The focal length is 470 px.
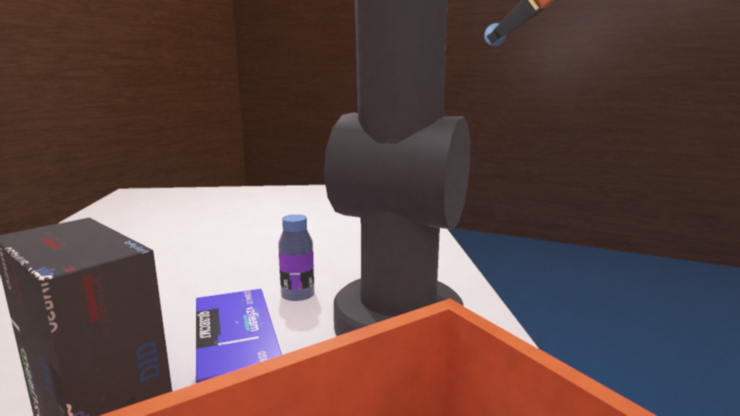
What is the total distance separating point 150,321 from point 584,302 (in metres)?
2.52

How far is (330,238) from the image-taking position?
78.5 centimetres

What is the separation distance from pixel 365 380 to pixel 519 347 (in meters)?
0.09

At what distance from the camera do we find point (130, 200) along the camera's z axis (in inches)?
39.90

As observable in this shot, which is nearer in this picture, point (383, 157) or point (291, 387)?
point (291, 387)

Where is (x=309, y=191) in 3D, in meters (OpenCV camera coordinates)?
(-0.142, -0.040, 1.101)

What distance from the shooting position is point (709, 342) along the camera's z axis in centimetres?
207.7

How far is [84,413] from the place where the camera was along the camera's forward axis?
274 millimetres

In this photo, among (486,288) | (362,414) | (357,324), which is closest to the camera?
(362,414)

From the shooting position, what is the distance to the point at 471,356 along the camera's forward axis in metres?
0.29

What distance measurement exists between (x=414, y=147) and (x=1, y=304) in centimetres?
52.9

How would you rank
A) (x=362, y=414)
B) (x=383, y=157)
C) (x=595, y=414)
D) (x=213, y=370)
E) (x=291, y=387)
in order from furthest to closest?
(x=383, y=157) > (x=213, y=370) > (x=362, y=414) > (x=291, y=387) > (x=595, y=414)

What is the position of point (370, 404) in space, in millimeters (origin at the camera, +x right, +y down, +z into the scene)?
(0, 119, 286)

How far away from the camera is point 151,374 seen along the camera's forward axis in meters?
0.30

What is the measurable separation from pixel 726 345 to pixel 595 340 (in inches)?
21.84

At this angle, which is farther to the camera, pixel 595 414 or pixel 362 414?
pixel 362 414

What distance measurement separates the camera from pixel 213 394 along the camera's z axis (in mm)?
226

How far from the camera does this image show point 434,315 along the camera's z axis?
0.30 m

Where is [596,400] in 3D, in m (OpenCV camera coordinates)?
(0.107, 0.091, 0.223)

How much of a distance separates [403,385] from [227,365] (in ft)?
0.41

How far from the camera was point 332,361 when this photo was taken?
26.2 cm

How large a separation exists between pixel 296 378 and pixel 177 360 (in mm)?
256

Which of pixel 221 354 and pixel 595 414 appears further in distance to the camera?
pixel 221 354
